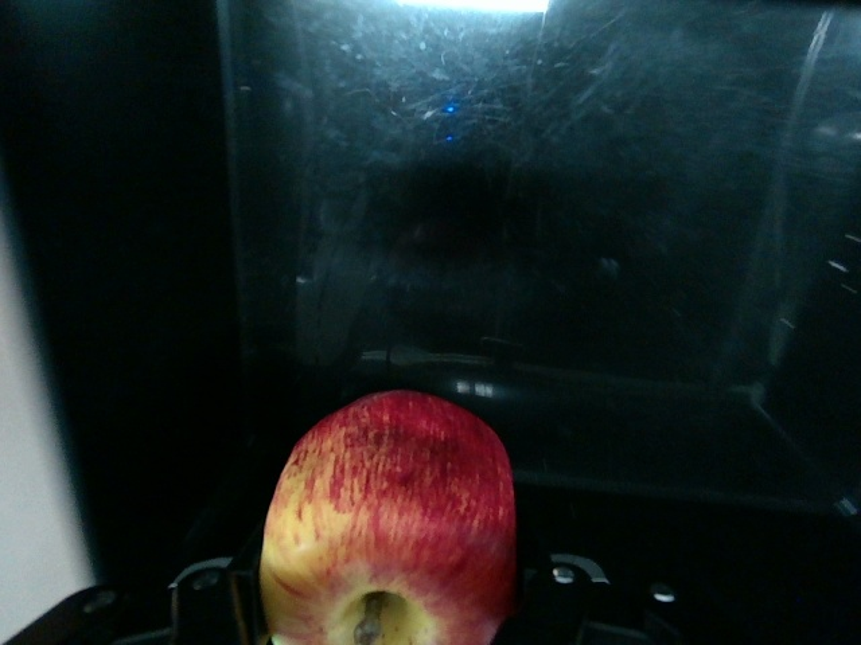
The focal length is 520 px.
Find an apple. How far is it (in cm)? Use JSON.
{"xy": [390, 536], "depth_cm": 11.1}
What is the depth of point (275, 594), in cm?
11.5
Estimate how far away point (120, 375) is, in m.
0.149
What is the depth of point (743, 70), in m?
0.170
